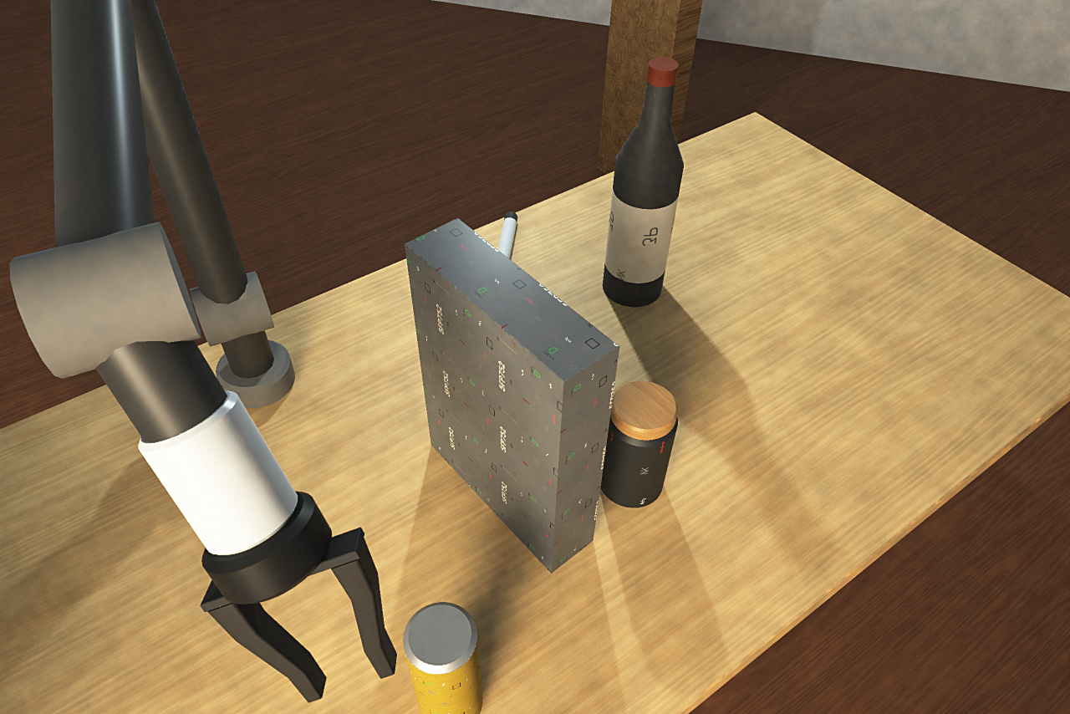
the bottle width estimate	7.3 cm
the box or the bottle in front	the box
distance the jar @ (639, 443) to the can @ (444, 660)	26.2 cm
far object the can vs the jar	the jar
